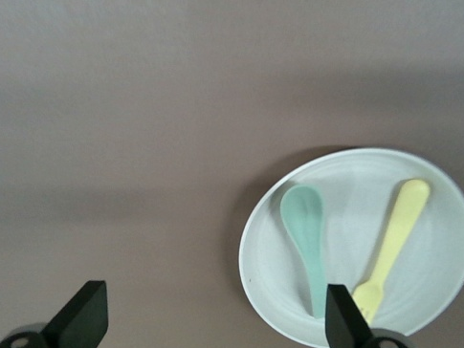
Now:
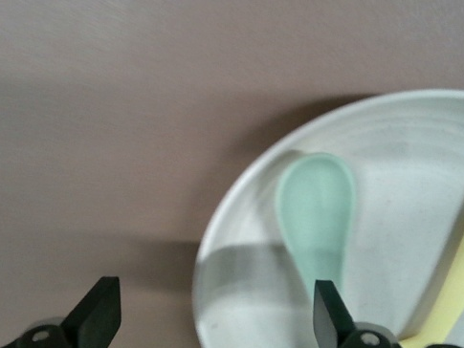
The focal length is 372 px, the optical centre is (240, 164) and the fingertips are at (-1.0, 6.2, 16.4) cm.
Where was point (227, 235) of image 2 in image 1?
[254, 229]
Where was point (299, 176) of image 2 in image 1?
[293, 197]
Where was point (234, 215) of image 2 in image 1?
[258, 218]
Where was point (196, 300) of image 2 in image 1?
[240, 270]
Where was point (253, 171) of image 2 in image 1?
[267, 194]
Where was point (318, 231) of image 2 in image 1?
[305, 224]
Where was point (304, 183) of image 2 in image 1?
[296, 201]
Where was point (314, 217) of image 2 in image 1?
[303, 216]
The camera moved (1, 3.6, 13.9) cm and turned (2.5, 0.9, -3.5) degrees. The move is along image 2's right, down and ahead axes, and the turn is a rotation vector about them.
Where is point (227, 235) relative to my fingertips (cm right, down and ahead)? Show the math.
In image 1: (254, 229)
Lens distortion: small
With the camera's turn undone = (254, 229) rotated by (-2.5, -0.9, 3.5) degrees = (244, 246)
Parallax in x = 244 - 227 = 17 px
Pixels from centre = 244 - 240 = 4 px
Depth = (focal length × move right - pixels from centre × move ahead) / parallax = (372 × 1 - 4 × 13.9) / 17 = (372 - 55.6) / 17 = 316.4 / 17 = 18.6 cm
Right of the camera = (x - centre x) × depth / focal length = (227 - 240) × 18.6 / 372 = -0.7 cm
Down from the camera = (y - centre y) × depth / focal length = (235 - 164) × 18.6 / 372 = 3.6 cm
From the fingertips = (right, down, depth) - fingertips = (-0.7, 3.6, 18.6) - (-1.0, 6.2, 16.4) = (0.3, -2.6, 2.2) cm
Would the fingertips close on that exact spot? no
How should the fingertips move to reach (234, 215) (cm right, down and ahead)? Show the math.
In image 1: (258, 218)
Lens distortion: small
With the camera's turn undone = (258, 218) rotated by (-2.5, -0.9, 3.5) degrees = (248, 235)
Parallax in y = 235 - 215 = 20 px
Pixels from centre = 235 - 164 = 71 px
Depth = (focal length × move down - pixels from centre × move ahead) / parallax = (372 × 3.6 - 71 × 13.9) / 20 = (1339.2 - 986.9) / 20 = 352.3 / 20 = 17.6 cm
Right of the camera = (x - centre x) × depth / focal length = (234 - 240) × 17.6 / 372 = -0.3 cm
Down from the camera = (y - centre y) × depth / focal length = (215 - 164) × 17.6 / 372 = 2.4 cm
From the fingertips = (right, down, depth) - fingertips = (-0.3, 2.4, 17.6) - (-1.0, 6.2, 16.4) = (0.7, -3.8, 1.2) cm
Would the fingertips close on that exact spot? no
